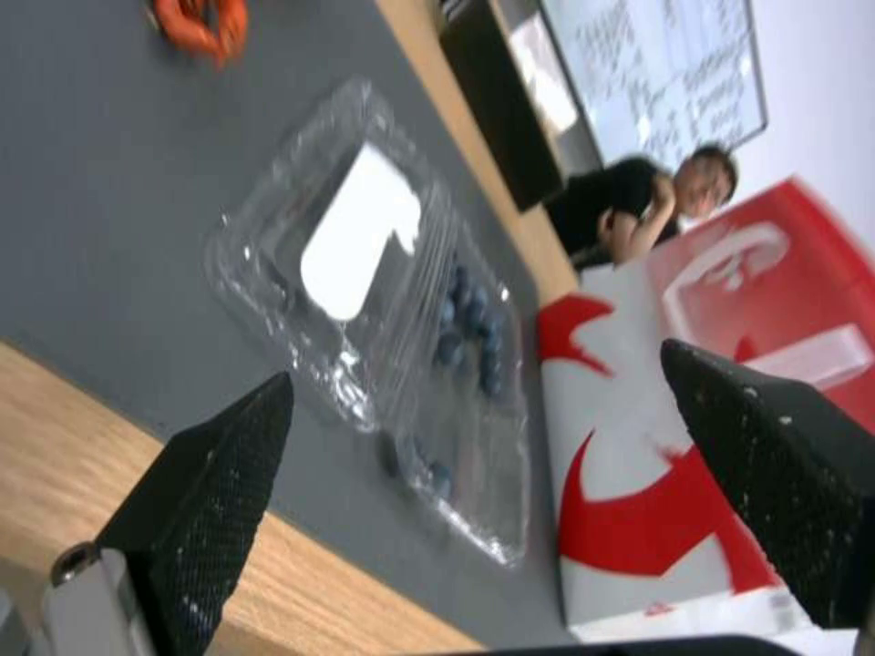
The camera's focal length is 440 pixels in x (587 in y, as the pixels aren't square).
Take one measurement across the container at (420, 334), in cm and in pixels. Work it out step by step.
True size ≈ 27.7 cm
Opposite edges: (271, 162), (527, 456)
Size in pixels = √((527 - 271)² + (456 - 162)²) = 390 px
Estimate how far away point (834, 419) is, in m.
0.078
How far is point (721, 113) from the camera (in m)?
2.496
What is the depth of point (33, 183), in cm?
13.9
